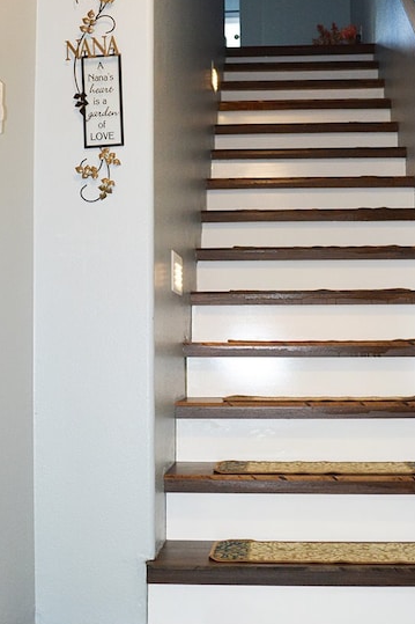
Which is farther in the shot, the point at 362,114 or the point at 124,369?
the point at 362,114

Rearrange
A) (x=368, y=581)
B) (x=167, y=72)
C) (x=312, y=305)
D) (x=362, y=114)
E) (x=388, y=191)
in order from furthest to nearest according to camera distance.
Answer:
(x=362, y=114) > (x=388, y=191) > (x=312, y=305) > (x=167, y=72) > (x=368, y=581)

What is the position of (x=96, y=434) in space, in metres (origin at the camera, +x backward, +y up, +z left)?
(-2.18, -0.32, 0.28)

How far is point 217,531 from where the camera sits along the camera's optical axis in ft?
7.93

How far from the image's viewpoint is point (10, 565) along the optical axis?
199 cm

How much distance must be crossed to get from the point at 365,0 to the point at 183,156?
3.78 meters

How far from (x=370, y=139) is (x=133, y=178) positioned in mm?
2324

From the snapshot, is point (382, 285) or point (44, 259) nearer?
point (44, 259)

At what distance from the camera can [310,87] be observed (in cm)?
480

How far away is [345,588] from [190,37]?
209 cm

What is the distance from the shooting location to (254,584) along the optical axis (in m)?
2.12

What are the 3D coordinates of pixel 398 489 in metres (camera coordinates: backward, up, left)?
(-2.33, -0.49, -0.53)

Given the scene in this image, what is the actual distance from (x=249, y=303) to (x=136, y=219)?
40.0 inches

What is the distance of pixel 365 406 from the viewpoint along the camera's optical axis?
2.64 meters

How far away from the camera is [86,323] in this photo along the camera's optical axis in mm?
2202

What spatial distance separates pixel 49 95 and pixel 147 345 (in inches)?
27.6

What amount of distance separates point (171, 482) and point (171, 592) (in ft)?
1.08

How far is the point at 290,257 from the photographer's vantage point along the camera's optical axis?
3.32m

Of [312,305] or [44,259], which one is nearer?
[44,259]

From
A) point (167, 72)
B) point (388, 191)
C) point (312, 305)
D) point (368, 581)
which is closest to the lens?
point (368, 581)

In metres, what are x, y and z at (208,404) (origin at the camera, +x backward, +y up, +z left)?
(-2.70, -0.29, 0.00)

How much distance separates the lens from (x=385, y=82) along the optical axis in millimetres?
4758

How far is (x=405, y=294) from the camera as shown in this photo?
3.12 metres
